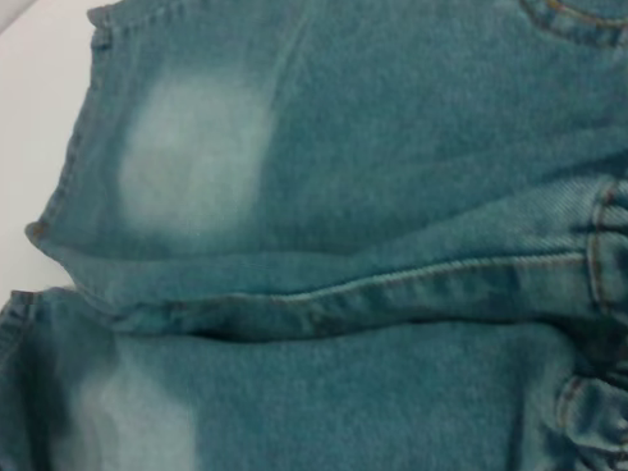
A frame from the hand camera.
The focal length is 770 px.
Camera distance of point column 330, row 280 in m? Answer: About 0.30 m.
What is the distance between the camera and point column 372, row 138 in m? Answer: 0.34 m, roughly.
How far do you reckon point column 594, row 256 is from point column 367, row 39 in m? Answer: Looks like 0.18 m.
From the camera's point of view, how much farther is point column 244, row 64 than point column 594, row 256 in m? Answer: That's about 0.22 m.
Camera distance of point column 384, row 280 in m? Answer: I'd say 0.28 m.
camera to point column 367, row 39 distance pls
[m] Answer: 0.36 m.
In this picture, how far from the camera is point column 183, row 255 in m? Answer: The depth is 0.44 m.
